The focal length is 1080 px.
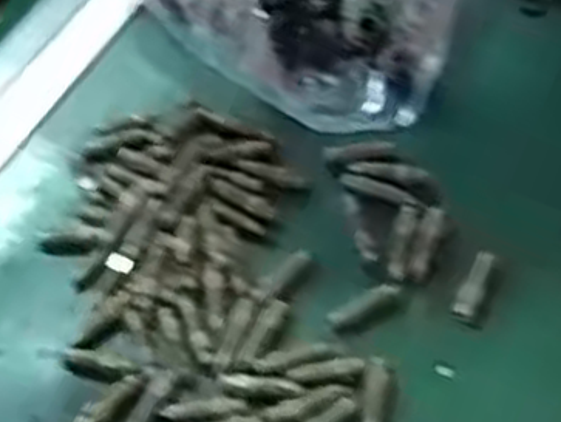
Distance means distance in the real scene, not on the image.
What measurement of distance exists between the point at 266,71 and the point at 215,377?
4.81 inches

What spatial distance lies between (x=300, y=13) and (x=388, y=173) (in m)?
0.08

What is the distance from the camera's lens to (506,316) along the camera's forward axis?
0.41 m

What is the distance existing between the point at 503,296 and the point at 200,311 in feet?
0.36

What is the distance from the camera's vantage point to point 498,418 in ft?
1.27

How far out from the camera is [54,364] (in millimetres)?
399

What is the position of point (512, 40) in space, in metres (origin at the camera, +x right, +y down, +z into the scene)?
(0.095, -0.071, 0.454)

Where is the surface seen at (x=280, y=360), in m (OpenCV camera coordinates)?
(-0.001, 0.053, 0.394)

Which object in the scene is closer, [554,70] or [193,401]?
[193,401]

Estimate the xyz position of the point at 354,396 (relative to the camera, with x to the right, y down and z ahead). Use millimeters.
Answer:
(25, 64, 389)

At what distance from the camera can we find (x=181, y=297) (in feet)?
1.32

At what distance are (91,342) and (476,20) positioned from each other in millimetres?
206

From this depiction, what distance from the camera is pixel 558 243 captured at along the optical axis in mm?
426

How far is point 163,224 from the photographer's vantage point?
0.41 m

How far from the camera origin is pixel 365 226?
0.42m

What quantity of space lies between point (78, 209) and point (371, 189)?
115mm

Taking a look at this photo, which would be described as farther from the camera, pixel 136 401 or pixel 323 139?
pixel 323 139

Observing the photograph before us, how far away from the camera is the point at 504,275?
0.41 meters

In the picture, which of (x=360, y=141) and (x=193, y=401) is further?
(x=360, y=141)

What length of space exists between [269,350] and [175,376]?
1.37 inches

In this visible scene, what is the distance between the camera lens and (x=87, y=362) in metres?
0.40
